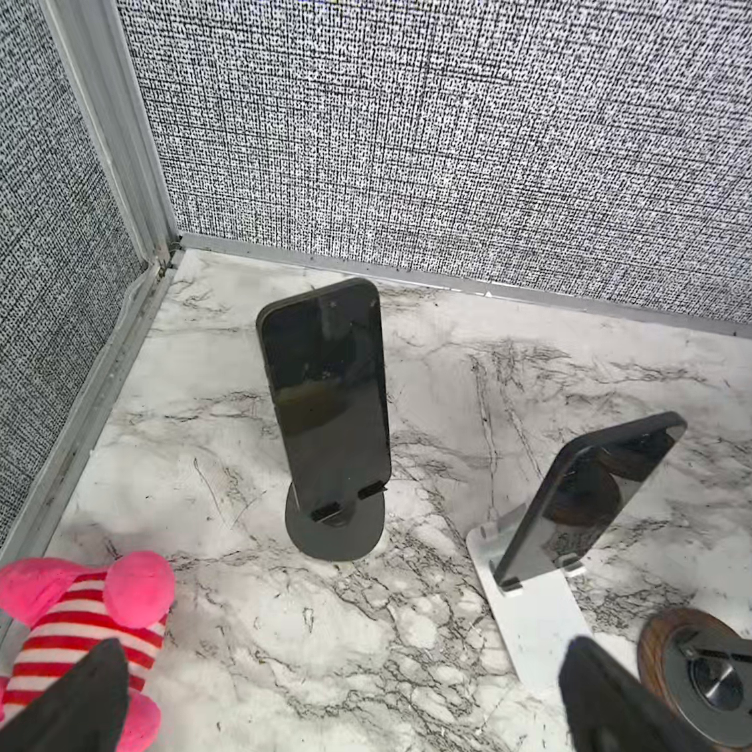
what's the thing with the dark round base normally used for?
holding a phone upright

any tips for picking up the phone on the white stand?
grip it gently by the edges

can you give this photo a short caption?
phones on stands beside a striped plush

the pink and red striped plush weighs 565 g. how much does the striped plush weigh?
the striped plush weighs 565 g.

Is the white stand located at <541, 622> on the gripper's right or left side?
right

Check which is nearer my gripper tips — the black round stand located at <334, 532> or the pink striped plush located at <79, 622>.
pink striped plush

